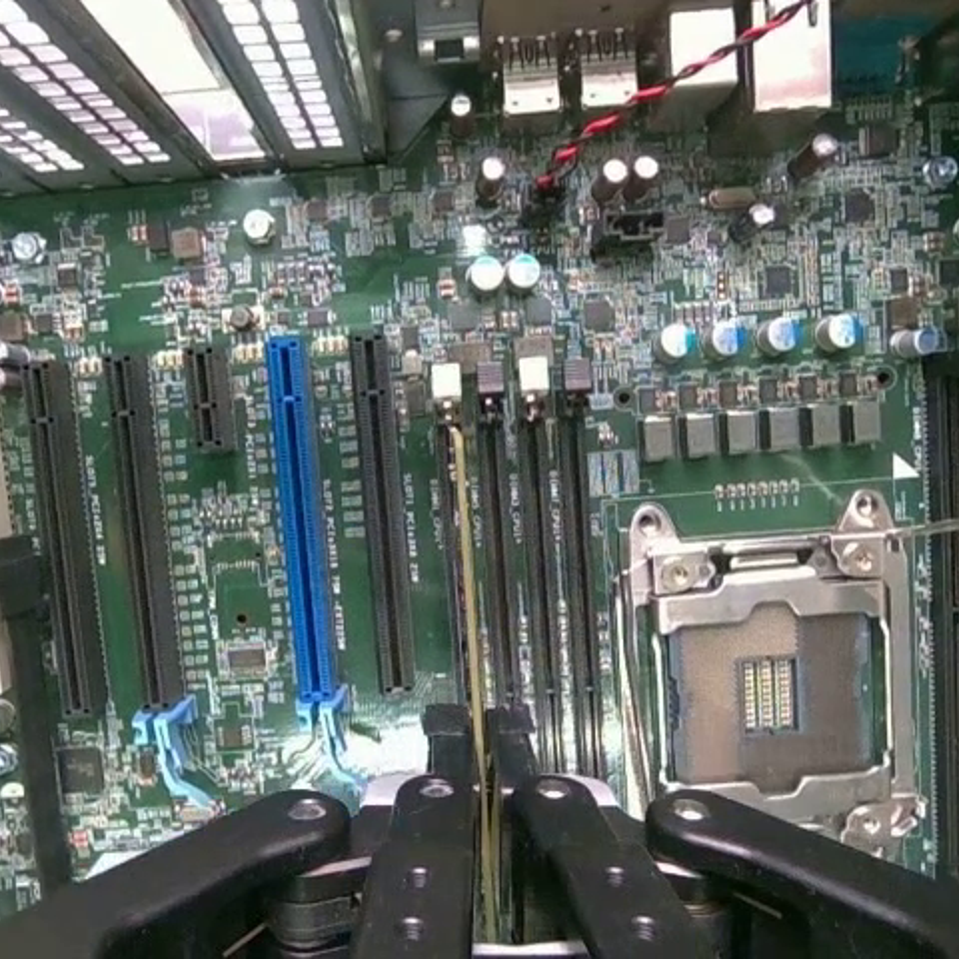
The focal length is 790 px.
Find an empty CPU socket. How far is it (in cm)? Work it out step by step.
Position in the image: (768, 690)
Endpoints: (651, 683), (912, 667)
Span in pixels = √((912 - 651)² + (683 - 667)²) = 261 px
Actual span ≈ 6.9 cm
Distance from the camera = focal length × actual span / span in pixels = 790 × 6.9 / 261 = 20.9 cm
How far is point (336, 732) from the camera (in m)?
0.196
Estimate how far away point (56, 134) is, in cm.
16.5
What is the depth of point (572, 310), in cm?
19.9
